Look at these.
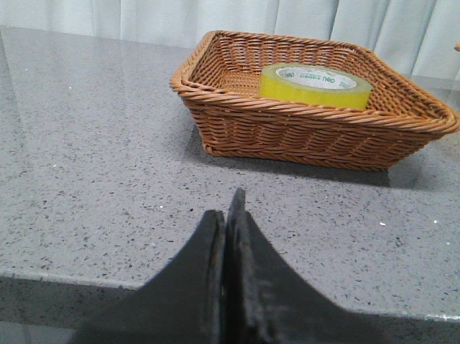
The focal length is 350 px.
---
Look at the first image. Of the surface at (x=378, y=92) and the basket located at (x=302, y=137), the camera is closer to the basket located at (x=302, y=137).
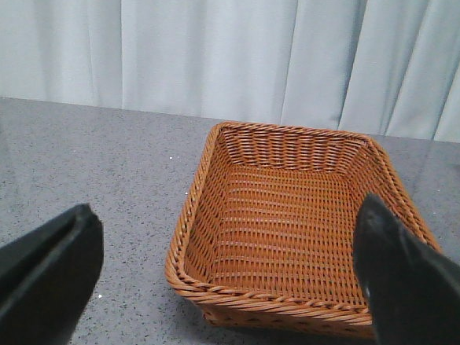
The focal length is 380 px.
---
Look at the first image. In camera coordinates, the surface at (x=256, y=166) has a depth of 0.313 m.
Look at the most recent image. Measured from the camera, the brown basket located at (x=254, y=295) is 0.293 m away.
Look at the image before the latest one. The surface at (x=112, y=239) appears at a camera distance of 0.213 m.
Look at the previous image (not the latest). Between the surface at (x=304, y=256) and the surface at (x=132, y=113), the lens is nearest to the surface at (x=304, y=256).
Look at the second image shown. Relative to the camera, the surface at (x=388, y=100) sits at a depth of 0.713 m.
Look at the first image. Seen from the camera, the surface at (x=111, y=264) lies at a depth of 0.195 m.
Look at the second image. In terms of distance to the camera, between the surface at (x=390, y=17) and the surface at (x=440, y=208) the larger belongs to the surface at (x=390, y=17).
